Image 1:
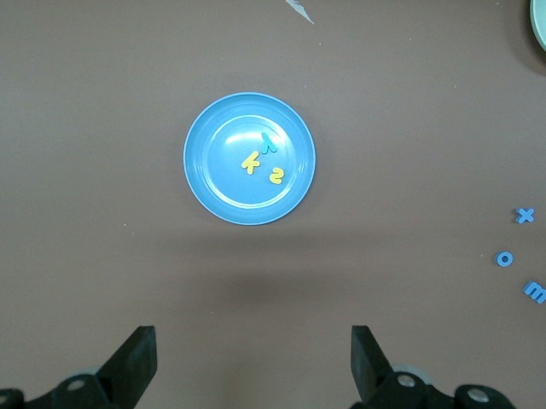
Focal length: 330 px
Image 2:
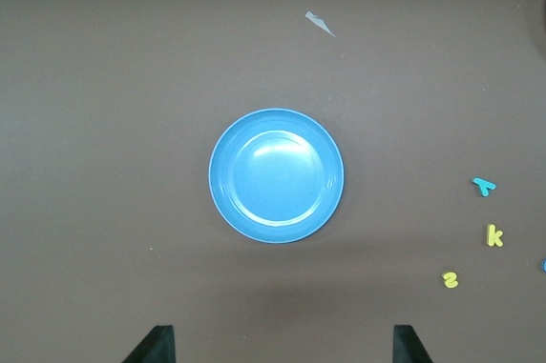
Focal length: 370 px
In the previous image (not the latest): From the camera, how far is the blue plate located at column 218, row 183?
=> 51.8 cm
